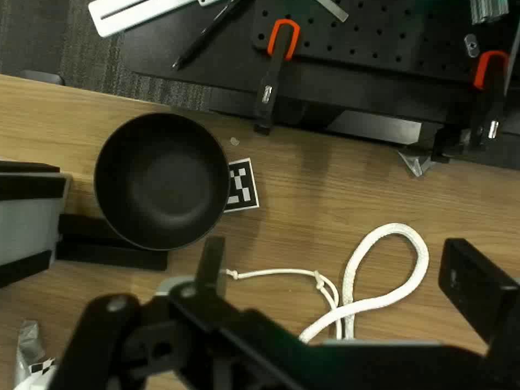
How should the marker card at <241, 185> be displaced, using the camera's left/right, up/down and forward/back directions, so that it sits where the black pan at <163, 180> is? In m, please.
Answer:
0.110 m left, 0.007 m up, 0.017 m forward
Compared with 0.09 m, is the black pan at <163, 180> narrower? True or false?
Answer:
false
